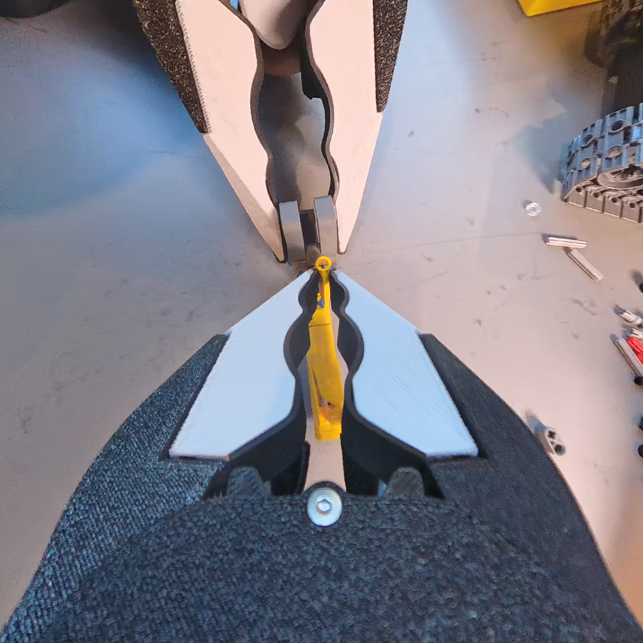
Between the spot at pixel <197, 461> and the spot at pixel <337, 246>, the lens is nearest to the spot at pixel <197, 461>.
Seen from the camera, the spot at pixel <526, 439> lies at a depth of 7 cm.
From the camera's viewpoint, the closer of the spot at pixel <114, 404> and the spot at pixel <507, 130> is the spot at pixel <114, 404>.
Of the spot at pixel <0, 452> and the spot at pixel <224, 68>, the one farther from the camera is the spot at pixel <0, 452>.
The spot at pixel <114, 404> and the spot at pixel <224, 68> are 17 cm apart.
